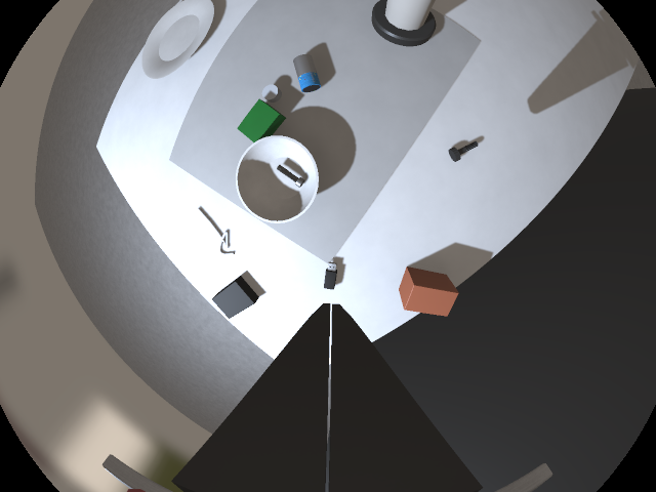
Estimate how far from the lens point <219, 88> is. I need it in inches. Digits only.
=> 10.4
distance from camera to the cap at pixel <272, 93> (inches)? Digits only.
=> 9.8
Report the depth value at the USB stick at pixel <330, 276>. I need it in inches. Digits only.
=> 13.2
Determine whether the block at pixel <260, 121> is positioned at a distance of less than 4 in from the camera.
=> no
I'm trying to figure out if point <406, 279> or the battery at pixel <306, 73> is closer to the camera. Which?
=> battery at pixel <306, 73>
What's the camera's distance to the bolt at pixel <291, 176> (inches)? Digits only.
=> 11.3
the bowl at pixel <272, 183> or point <207, 276> nearer to camera
=> bowl at pixel <272, 183>
